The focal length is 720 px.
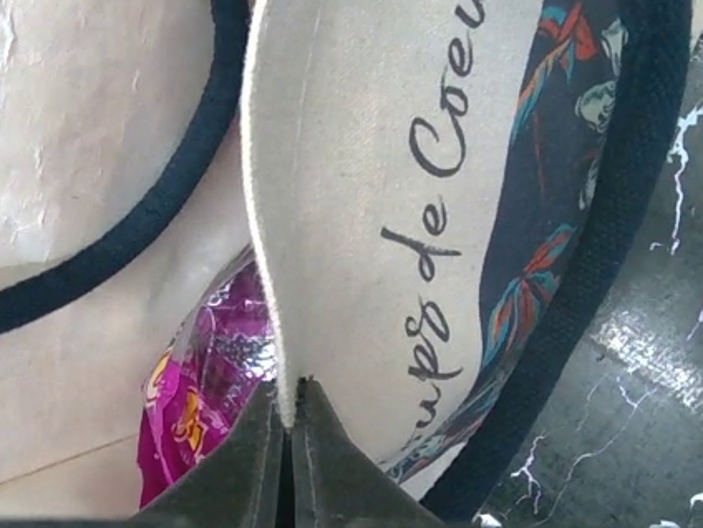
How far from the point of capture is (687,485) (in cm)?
33.6

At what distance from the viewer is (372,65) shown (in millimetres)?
150

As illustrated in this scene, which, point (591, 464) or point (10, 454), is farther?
point (591, 464)

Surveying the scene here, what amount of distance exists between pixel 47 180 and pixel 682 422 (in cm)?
28.9

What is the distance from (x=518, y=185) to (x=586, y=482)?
0.220 meters

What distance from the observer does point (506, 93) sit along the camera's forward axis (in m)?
0.185

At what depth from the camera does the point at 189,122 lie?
288 mm

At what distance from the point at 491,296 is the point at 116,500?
7.09 inches

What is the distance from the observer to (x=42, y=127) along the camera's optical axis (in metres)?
0.236

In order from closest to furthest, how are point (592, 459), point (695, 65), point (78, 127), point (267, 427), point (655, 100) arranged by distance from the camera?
point (267, 427)
point (655, 100)
point (78, 127)
point (695, 65)
point (592, 459)

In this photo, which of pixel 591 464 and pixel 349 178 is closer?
pixel 349 178

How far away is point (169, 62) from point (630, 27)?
15.5cm

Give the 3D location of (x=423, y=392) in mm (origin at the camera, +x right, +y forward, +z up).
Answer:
(17, 174, -31)

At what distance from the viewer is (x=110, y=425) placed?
300 mm

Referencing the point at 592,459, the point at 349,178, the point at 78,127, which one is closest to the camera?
the point at 349,178

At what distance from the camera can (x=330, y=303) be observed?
0.479 ft

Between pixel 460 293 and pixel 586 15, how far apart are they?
0.085 metres

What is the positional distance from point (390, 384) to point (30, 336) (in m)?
0.165

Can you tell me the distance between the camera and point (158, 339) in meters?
0.309

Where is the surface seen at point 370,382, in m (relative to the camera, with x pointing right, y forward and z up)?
(0.004, 0.158, -0.026)

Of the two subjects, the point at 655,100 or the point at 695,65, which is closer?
the point at 655,100

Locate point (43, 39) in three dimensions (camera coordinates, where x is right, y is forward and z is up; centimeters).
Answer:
(-9.6, 22.0, 7.0)

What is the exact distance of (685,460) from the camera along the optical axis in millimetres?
335
